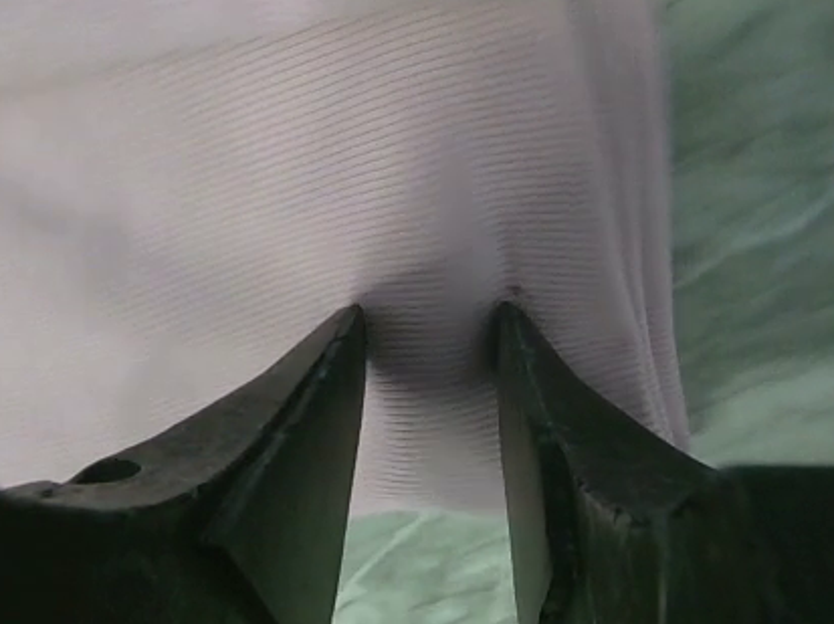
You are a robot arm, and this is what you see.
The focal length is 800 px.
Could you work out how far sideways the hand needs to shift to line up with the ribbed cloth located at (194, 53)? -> 4.1 centimetres left
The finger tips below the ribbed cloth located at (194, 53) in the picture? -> yes
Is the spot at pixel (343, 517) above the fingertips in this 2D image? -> no
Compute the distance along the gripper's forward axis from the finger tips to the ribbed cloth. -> approximately 3.2 centimetres
